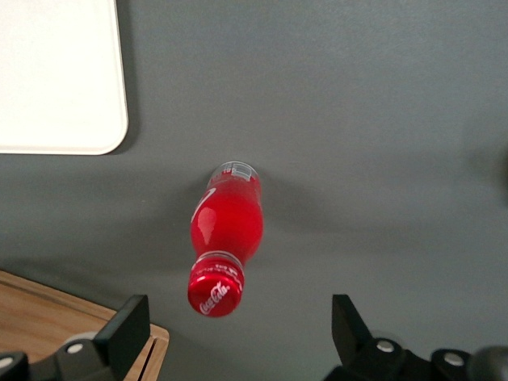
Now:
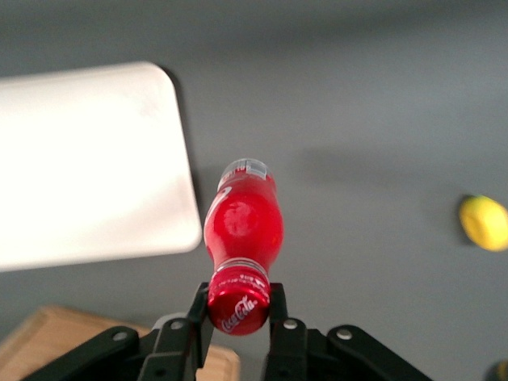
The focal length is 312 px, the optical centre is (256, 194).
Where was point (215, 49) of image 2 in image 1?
out of view
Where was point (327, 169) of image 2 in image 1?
[339, 48]
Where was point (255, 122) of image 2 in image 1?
out of view
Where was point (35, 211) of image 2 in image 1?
out of view
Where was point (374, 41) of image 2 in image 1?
out of view
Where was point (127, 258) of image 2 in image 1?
[6, 158]
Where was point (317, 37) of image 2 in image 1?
out of view
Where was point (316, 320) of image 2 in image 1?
[290, 293]
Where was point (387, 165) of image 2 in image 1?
[429, 58]
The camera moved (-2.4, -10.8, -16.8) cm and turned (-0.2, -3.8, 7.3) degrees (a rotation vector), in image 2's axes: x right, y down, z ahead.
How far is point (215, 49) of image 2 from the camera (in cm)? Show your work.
In image 1: out of view, so can't triangulate
Depth ~ 38.9 cm
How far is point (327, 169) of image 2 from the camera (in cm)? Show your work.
In image 1: (339, 48)
Lens distortion: small
Corrected for the turn = (339, 48) rotated by (0.2, 3.8, -7.3) degrees = (342, 33)
Parallax in y = 33 - 169 = -136 px
Pixels from centre = 33 - 194 = -161 px
Depth = (focal length * move down - pixels from centre * move ahead) / parallax = (312 * (-10.8) - (-161) * (-16.8)) / (-136) = (-3369.6 - 2704.8) / (-136) = -6074.4 / (-136) = 44.7 cm
